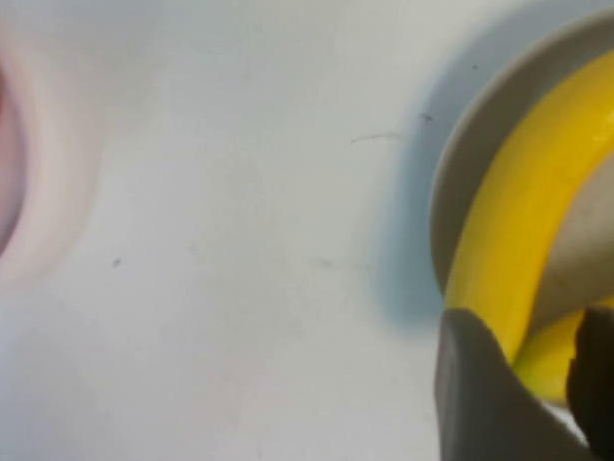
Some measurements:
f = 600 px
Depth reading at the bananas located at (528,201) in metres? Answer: 0.243 m
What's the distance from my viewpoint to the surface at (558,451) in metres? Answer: 0.069 m
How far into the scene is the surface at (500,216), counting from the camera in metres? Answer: 0.248 m
